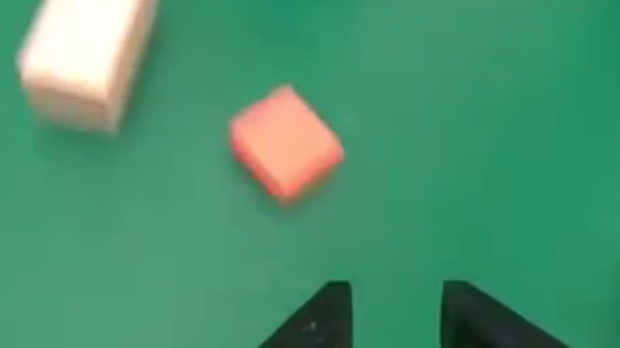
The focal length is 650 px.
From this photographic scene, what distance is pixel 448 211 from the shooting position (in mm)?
264

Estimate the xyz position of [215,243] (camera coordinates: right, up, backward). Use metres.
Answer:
(-0.035, -0.026, -0.243)

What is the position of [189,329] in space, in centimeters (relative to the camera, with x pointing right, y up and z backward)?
(-4.3, -5.5, -22.8)

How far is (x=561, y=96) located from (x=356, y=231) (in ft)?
0.404

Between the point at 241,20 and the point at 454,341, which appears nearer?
the point at 454,341

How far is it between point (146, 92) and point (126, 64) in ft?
0.074

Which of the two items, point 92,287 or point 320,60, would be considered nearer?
point 92,287

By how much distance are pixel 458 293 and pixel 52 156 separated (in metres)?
0.192

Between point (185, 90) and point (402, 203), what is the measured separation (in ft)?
0.327

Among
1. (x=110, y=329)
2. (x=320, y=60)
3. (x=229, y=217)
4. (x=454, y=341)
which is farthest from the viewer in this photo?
(x=320, y=60)

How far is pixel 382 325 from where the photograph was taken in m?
0.240

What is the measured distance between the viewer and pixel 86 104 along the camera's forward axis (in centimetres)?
23.2

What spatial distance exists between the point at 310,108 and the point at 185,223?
72 mm

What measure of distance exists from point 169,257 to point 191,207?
2.1cm

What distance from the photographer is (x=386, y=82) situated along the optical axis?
285 mm

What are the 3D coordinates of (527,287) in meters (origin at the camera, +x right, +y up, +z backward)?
(0.088, -0.046, -0.255)

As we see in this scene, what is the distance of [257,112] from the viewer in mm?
251

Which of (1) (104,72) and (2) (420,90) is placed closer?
(1) (104,72)

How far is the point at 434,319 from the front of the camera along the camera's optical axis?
24.4cm

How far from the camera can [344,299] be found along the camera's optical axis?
0.097 m

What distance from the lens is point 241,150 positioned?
0.249 m

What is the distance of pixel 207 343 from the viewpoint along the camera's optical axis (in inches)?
8.94

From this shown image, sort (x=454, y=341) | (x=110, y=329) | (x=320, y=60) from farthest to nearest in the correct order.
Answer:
(x=320, y=60) > (x=110, y=329) > (x=454, y=341)
